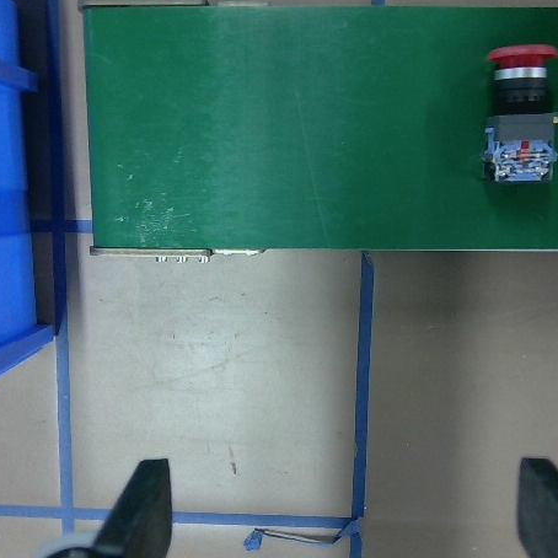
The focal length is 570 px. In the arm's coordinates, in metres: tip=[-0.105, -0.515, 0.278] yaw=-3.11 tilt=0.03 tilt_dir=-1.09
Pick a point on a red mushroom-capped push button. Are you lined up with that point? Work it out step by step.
Red mushroom-capped push button: at (530, 54)
Where the gripper would land: (329, 308)
Gap right in the picture ~ 0.122 m
Gap up in the picture ~ 0.166 m
Picture right, in the arm's axes = (cos(yaw), sin(yaw)) = (cos(-3.11), sin(-3.11)) = (-1.000, -0.032)
Picture up, in the arm's axes = (-sin(yaw), cos(yaw)) = (0.032, -1.000)
Move = gap right * picture right + gap up * picture up = 0.122 * (-1.000, -0.032) + 0.166 * (0.032, -1.000) = (-0.117, -0.170) m
Goal = tip + move = (-0.105, -0.515) + (-0.117, -0.170) = (-0.222, -0.685) m
Distance to move = sqrt((-0.117)**2 + (-0.170)**2) = 0.206 m
Lined up (within 0.02 m)? 0.206 >= 0.02, so no
